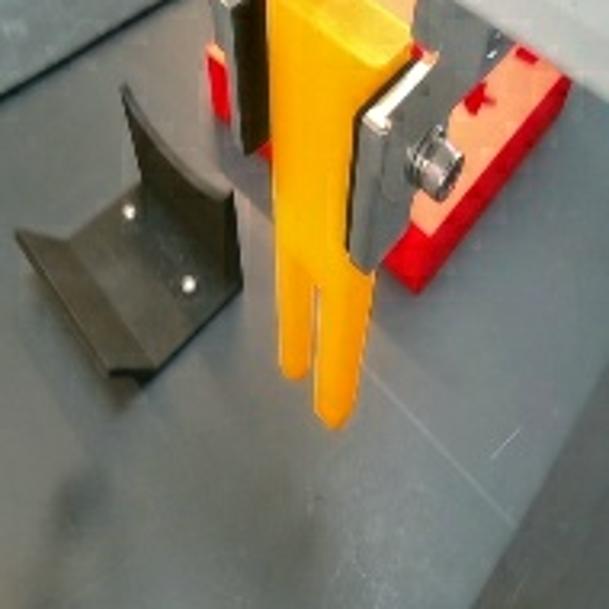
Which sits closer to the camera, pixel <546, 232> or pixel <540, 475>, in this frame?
pixel <540, 475>

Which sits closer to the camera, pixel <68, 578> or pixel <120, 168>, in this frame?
pixel <68, 578>

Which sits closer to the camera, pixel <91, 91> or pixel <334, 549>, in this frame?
pixel <334, 549>

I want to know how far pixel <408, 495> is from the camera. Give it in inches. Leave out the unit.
11.8

